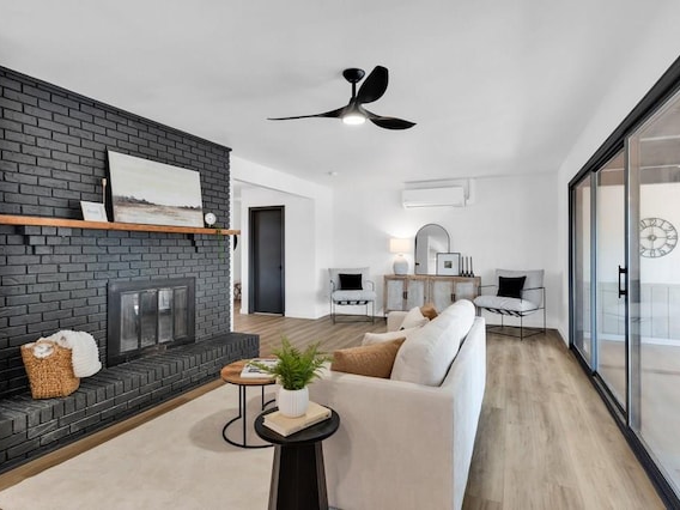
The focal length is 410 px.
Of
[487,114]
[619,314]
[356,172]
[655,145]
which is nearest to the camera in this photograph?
[655,145]

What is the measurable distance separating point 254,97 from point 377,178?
3680 millimetres

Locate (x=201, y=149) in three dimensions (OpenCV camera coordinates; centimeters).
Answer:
(-149, -115, 447)

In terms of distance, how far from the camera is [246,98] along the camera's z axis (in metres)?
3.27

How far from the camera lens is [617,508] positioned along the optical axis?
1.96 m

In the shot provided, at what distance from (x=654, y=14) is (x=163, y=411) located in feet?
13.2

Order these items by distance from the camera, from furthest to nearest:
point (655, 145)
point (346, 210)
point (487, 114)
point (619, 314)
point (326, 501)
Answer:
point (346, 210)
point (487, 114)
point (619, 314)
point (655, 145)
point (326, 501)

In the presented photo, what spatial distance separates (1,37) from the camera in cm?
237

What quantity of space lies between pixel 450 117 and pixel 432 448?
2917mm

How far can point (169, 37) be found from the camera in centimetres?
235

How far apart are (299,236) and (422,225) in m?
2.22

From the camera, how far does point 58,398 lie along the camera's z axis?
2.73m

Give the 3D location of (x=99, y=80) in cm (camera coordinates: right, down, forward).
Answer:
(-171, -124, 296)

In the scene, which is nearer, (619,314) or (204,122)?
(619,314)

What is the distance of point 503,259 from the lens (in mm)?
6629

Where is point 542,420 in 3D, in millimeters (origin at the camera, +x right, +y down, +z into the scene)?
(1487, 1214, 2978)

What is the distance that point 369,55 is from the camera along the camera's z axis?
254 cm

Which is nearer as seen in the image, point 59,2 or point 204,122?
point 59,2

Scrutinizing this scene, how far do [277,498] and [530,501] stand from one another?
1283 mm

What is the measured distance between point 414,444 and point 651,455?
5.14 feet

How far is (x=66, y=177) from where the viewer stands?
318cm

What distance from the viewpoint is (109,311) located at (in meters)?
3.46

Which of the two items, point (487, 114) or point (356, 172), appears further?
point (356, 172)
